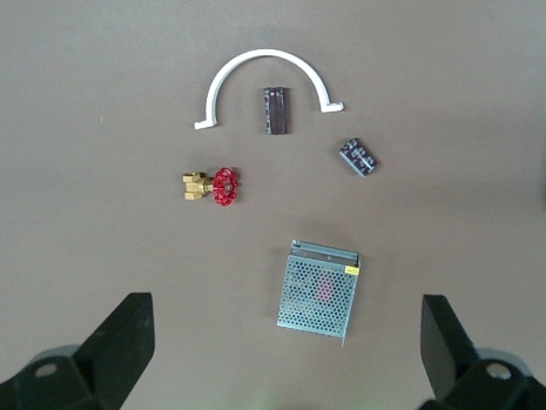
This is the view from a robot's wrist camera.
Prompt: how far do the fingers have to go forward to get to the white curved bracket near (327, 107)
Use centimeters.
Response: 43.7 centimeters.

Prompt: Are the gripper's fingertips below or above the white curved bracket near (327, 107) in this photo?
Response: Below.

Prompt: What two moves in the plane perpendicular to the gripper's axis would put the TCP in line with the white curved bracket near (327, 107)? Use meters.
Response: Right: 0.024 meters and up: 0.077 meters.

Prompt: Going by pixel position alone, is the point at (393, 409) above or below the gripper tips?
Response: Below.

